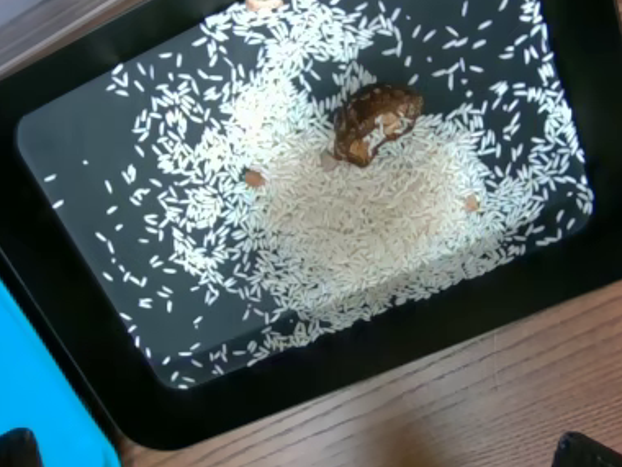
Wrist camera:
(1) If I drew a straight line from the black tray at (169, 417) to the brown food scrap at (383, 105), how long would it be?
Solution: about 7.6 in
(2) Can I get the width of the brown food scrap at (383, 105)?
Solution: about 1.0 in
(3) What is the length of the brown food scrap at (383, 105) at its widest or tallest, whichever is longer?
Solution: about 1.7 in
